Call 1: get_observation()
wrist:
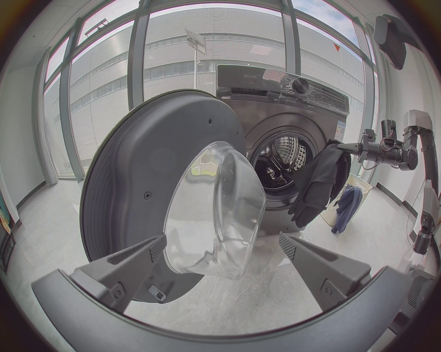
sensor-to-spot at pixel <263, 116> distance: 37.5 cm
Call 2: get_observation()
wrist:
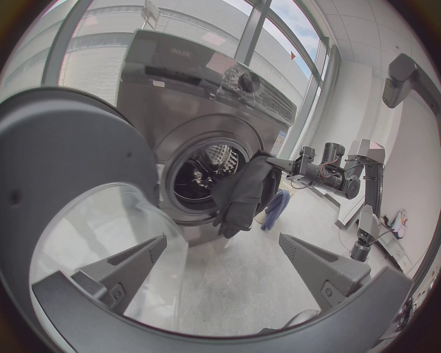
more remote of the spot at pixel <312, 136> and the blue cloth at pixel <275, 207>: the spot at pixel <312, 136>
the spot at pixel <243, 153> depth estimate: 40.7 cm
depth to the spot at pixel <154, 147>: 26.1 cm
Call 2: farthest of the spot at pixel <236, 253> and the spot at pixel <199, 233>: the spot at pixel <236, 253>
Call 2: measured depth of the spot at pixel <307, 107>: 155.5 cm
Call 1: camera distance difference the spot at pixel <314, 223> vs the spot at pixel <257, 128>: 33.7 cm
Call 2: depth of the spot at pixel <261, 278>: 54.4 cm
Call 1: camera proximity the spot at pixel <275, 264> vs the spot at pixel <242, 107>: the spot at pixel <242, 107>
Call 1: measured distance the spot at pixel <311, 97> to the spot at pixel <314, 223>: 87.6 cm
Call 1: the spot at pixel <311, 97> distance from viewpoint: 32.0 cm
